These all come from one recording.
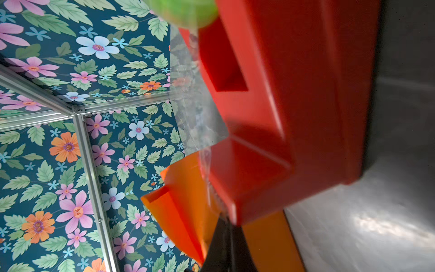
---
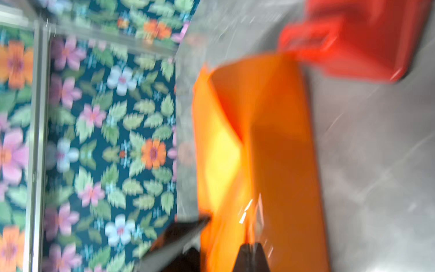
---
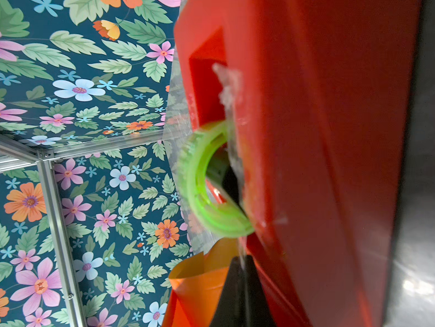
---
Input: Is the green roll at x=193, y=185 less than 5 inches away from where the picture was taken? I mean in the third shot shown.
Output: yep
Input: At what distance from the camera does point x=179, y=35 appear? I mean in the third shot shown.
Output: ~2.8 inches
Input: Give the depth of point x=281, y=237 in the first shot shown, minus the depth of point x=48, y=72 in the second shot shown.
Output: -22.9 inches
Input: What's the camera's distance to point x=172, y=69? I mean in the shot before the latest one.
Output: ~34.2 inches
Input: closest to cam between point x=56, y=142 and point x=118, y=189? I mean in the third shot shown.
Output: point x=56, y=142
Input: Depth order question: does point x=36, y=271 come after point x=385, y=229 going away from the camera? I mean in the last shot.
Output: yep
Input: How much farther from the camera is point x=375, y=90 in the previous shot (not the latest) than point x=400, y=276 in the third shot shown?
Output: 2.0 inches
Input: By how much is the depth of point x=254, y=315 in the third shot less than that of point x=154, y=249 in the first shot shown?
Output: 25.0 inches
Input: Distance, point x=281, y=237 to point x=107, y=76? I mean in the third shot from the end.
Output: ~26.2 inches
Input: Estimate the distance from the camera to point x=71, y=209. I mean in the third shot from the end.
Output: ~24.3 inches
